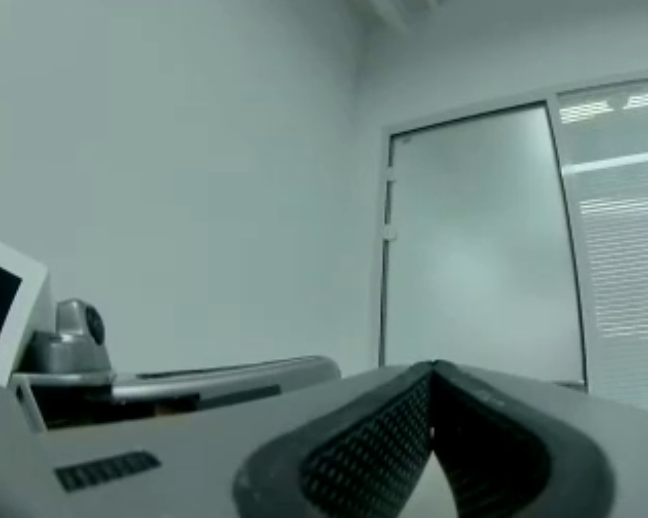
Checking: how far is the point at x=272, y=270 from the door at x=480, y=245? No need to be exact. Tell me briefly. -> I get 3 feet.
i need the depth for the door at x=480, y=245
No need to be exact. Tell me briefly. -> The camera is 4 feet from the door at x=480, y=245.
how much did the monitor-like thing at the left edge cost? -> i can't tell its price from a photo.
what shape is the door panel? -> it's a tall rectangle, though it looks a bit slanted from this angle.
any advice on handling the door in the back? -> open it slowly and gently, since you can't clearly see whether someone is behind it.
